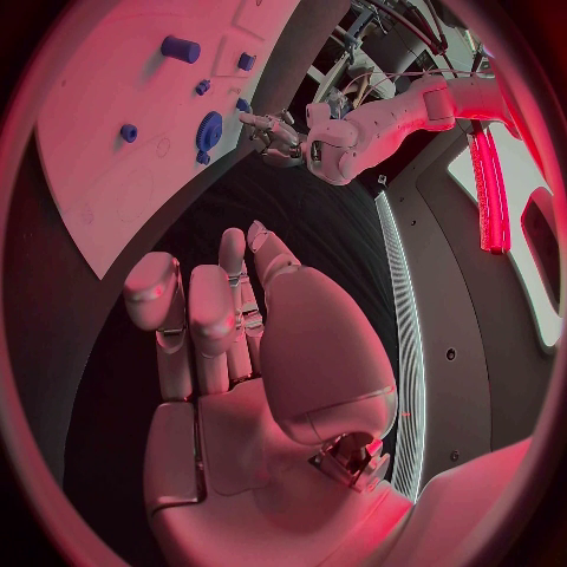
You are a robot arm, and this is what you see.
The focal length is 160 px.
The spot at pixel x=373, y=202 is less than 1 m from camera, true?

No

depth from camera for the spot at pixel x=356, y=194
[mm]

The camera is 1973 mm from the spot at pixel x=356, y=194.

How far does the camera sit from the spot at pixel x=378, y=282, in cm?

About 129.4 cm from the camera.

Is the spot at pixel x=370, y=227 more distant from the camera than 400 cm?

No

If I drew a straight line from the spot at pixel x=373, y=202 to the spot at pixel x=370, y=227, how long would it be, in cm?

approx 108.7 cm

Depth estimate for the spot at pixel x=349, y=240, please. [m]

Somewhere near 1.283 m.

